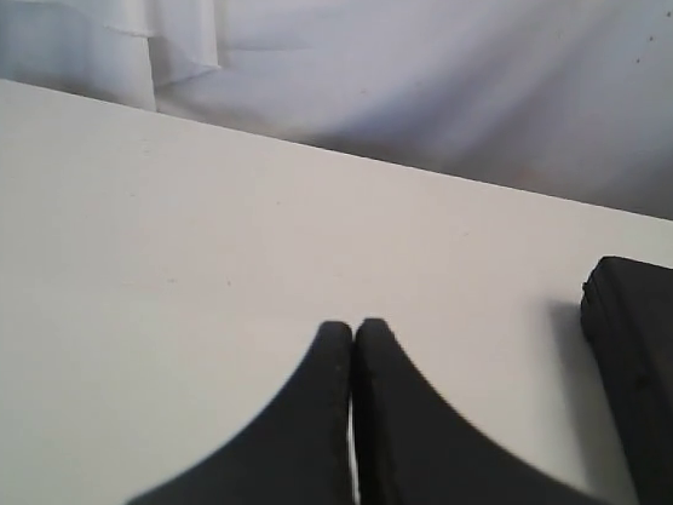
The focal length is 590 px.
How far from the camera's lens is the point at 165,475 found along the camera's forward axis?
1.081 ft

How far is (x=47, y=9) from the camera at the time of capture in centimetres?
77.7

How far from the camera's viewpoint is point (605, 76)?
0.76 metres

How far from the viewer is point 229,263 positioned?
1.610 feet

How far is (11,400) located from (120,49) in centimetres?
56.2

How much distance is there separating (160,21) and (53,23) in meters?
0.14

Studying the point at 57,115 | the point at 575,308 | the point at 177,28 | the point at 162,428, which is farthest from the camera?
the point at 177,28

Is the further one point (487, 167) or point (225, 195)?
point (487, 167)

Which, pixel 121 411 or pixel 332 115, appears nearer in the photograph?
pixel 121 411

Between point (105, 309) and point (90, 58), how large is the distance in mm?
506

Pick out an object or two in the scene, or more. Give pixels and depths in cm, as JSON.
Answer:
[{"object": "case", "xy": [667, 363], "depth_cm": 37.6}]

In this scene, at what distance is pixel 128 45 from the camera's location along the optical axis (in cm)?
78.2

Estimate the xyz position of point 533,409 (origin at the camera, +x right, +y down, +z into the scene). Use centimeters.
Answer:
(13.3, 10.6, 40.7)

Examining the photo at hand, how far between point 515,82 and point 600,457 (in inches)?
21.12

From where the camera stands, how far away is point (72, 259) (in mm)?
466

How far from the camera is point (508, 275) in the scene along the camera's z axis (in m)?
0.54

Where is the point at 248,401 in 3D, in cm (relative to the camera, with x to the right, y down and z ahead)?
(-5.4, 9.2, 37.7)

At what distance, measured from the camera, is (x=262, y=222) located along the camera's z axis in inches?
21.64
